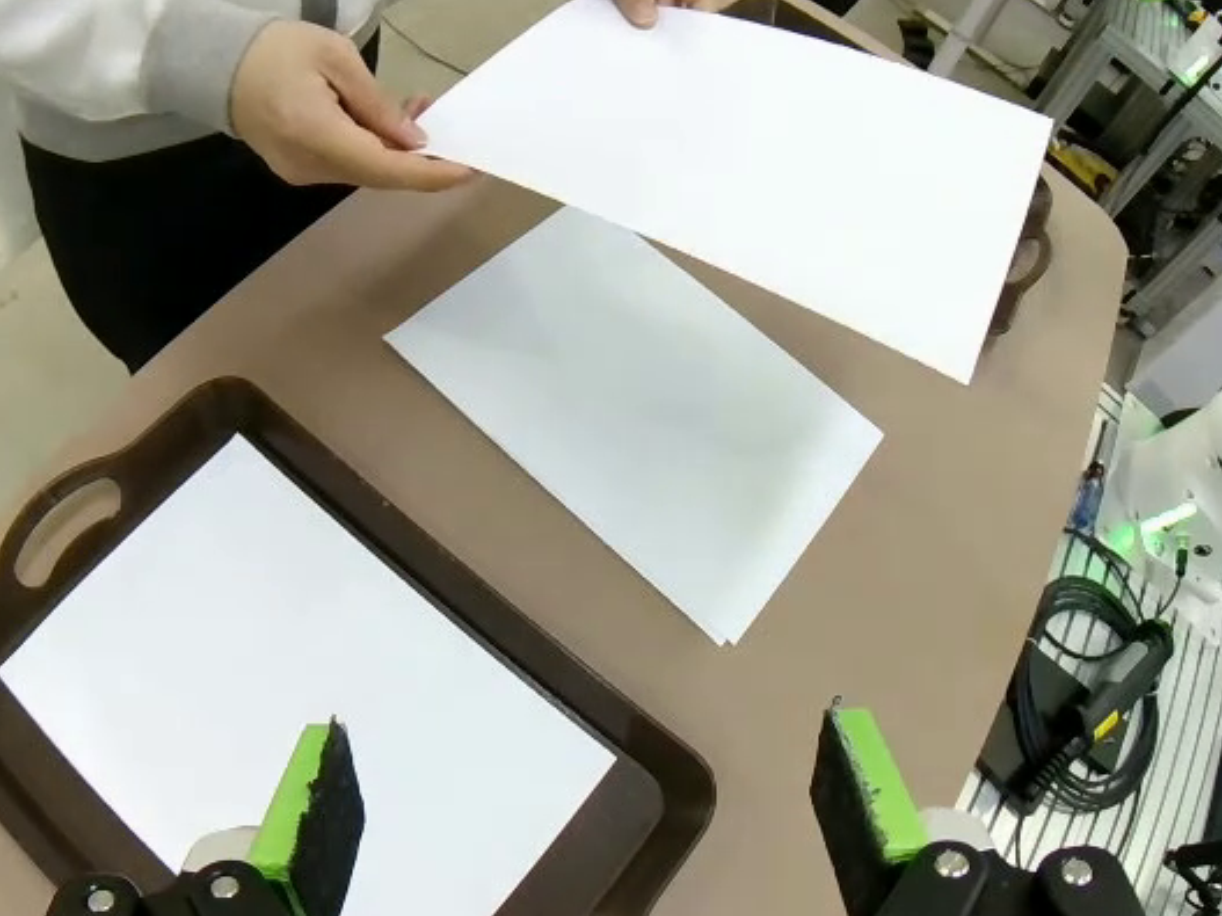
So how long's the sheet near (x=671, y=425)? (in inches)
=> About 11.6 in.
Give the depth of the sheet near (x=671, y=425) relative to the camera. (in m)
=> About 0.558 m.
